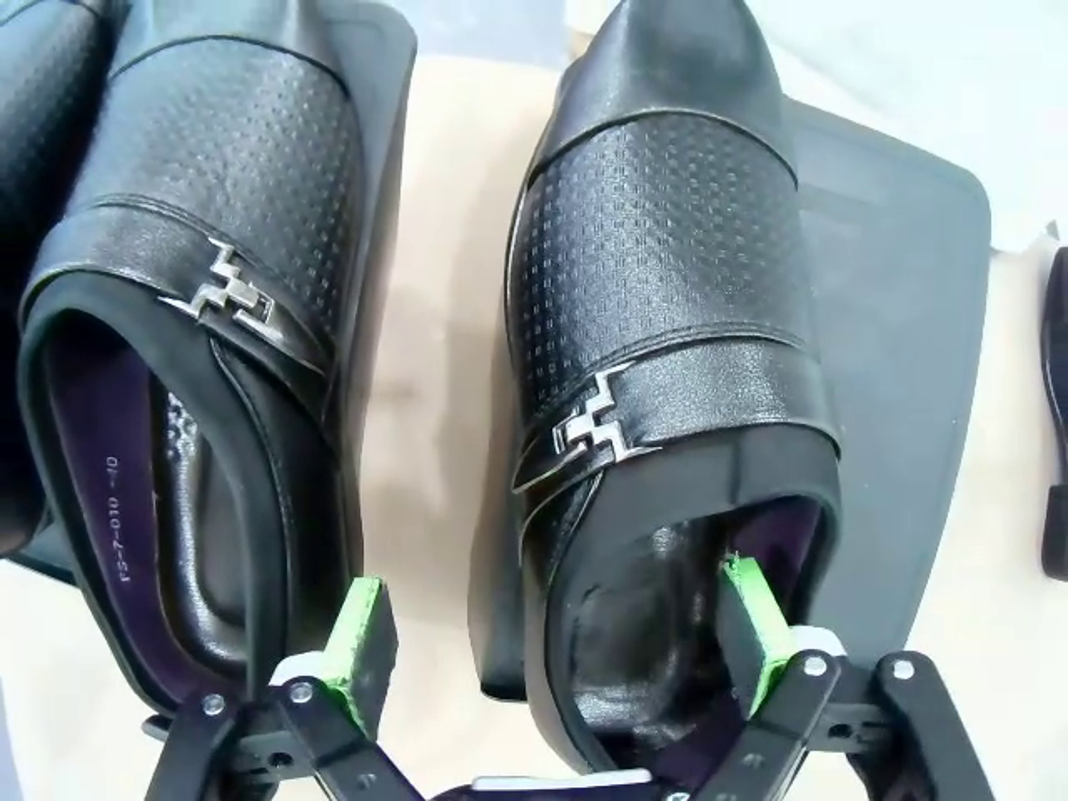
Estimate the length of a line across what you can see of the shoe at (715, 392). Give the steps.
Physical size ≈ 8.3 cm
Edges: (517, 392), (827, 393)
Apparent size = √((827 − 517)² + (393 − 392)²) = 310 px
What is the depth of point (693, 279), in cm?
14.8
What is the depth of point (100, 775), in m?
0.244
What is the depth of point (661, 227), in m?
0.153
